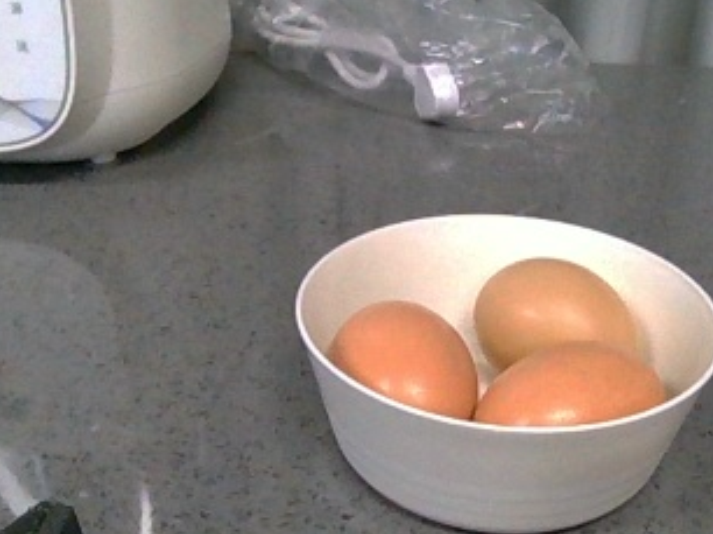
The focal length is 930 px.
Give me the width of the bowl, please.
10.3 centimeters

